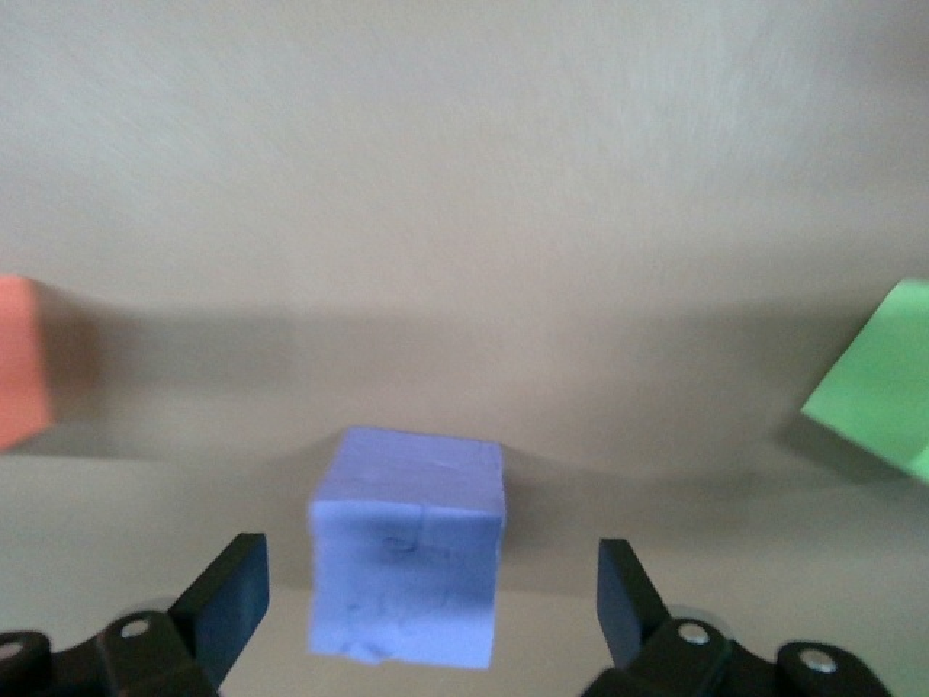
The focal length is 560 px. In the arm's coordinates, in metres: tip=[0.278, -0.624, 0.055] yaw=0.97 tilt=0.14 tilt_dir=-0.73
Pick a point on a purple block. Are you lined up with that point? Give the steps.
Purple block: pixel (408, 511)
Where the gripper would land: (435, 556)
Offset right in the picture: about -0.007 m
Offset up in the picture: about 0.014 m
Picture right, in the arm's axes = (cos(yaw), sin(yaw)) = (cos(0.97), sin(0.97)) = (0.565, 0.825)
Picture up, in the arm's axes = (-sin(yaw), cos(yaw)) = (-0.825, 0.565)
Move = offset right * picture right + offset up * picture up = -0.007 * (0.565, 0.825) + 0.014 * (-0.825, 0.565) = (-0.016, 0.002) m
Target = tip + move = (0.278, -0.624) + (-0.016, 0.002) = (0.262, -0.622) m
Distance to move = sqrt((-0.016)^2 + 0.002^2) = 0.016 m
Lined up (within 0.02 m)? 0.016 < 0.02, so yes
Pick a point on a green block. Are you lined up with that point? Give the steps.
Green block: pixel (873, 398)
Where the gripper would land: (435, 556)
Offset right in the picture: about 0.153 m
Offset up in the picture: about 0.036 m
Picture right, in the arm's axes = (cos(yaw), sin(yaw)) = (cos(0.97), sin(0.97)) = (0.565, 0.825)
Picture up, in the arm's axes = (-sin(yaw), cos(yaw)) = (-0.825, 0.565)
Move = offset right * picture right + offset up * picture up = 0.153 * (0.565, 0.825) + 0.036 * (-0.825, 0.565) = (0.057, 0.147) m
Target = tip + move = (0.278, -0.624) + (0.057, 0.147) = (0.335, -0.477) m
Distance to move = sqrt(0.057^2 + 0.147^2) = 0.158 m
Lined up (within 0.02 m)? 0.158 >= 0.02, so no
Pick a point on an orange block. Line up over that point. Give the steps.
Orange block: pixel (23, 385)
Where the gripper would land: (435, 556)
Offset right in the picture: about -0.162 m
Offset up in the picture: about 0.040 m
Picture right, in the arm's axes = (cos(yaw), sin(yaw)) = (cos(0.97), sin(0.97)) = (0.565, 0.825)
Picture up, in the arm's axes = (-sin(yaw), cos(yaw)) = (-0.825, 0.565)
Move = offset right * picture right + offset up * picture up = -0.162 * (0.565, 0.825) + 0.040 * (-0.825, 0.565) = (-0.125, -0.111) m
Target = tip + move = (0.278, -0.624) + (-0.125, -0.111) = (0.153, -0.735) m
Distance to move = sqrt((-0.125)^2 + (-0.111)^2) = 0.167 m
Lined up before the move (within 0.02 m)? 0.167 >= 0.02, so no
